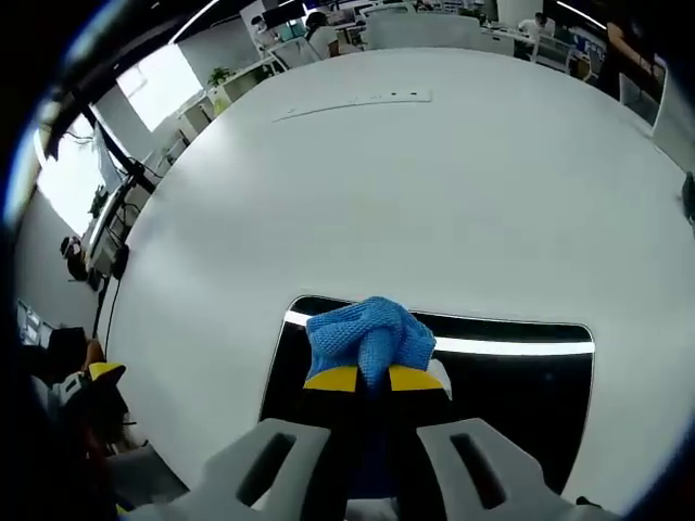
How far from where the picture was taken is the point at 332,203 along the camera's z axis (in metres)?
0.214

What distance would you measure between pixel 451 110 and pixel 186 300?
0.433 meters

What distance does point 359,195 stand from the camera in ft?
0.691

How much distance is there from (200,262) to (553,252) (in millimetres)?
364

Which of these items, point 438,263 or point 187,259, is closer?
point 438,263

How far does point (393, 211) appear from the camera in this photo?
19.3cm

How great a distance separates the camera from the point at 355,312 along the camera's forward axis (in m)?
0.115

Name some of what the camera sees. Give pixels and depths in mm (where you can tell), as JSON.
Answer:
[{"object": "blue cleaning cloth", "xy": [369, 334], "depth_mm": 105}, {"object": "mirror", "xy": [520, 385]}]

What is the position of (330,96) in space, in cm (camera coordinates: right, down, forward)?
(-6.0, -34.0, 37.1)

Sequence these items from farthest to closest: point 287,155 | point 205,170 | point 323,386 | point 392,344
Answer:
point 205,170, point 287,155, point 392,344, point 323,386

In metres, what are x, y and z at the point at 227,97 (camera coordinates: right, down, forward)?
(-2.017, -2.528, 2.335)

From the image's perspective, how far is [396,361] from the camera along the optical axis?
106mm

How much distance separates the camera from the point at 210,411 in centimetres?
14.1

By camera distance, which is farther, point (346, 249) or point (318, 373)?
point (346, 249)

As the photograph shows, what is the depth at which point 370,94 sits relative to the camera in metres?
0.333

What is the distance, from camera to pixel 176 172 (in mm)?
438

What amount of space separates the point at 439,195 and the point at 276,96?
1.960 ft

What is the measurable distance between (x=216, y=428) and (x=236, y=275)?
6.01 inches
